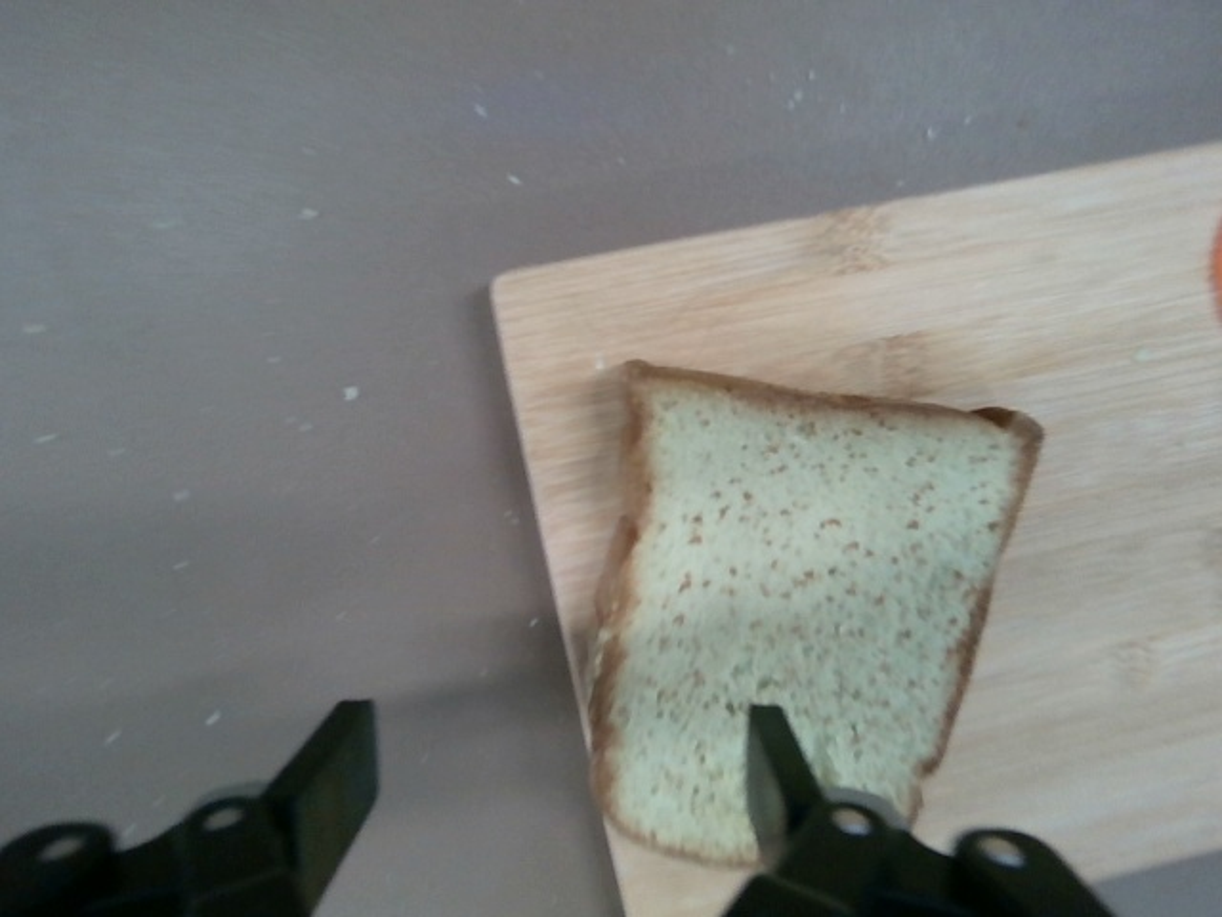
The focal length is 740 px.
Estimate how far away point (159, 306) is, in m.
0.195
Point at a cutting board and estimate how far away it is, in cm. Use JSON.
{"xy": [1054, 297], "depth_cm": 20.9}
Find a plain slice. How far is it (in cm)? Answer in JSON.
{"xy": [808, 545], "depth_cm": 20.1}
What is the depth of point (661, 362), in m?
0.203
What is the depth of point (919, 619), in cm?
20.8
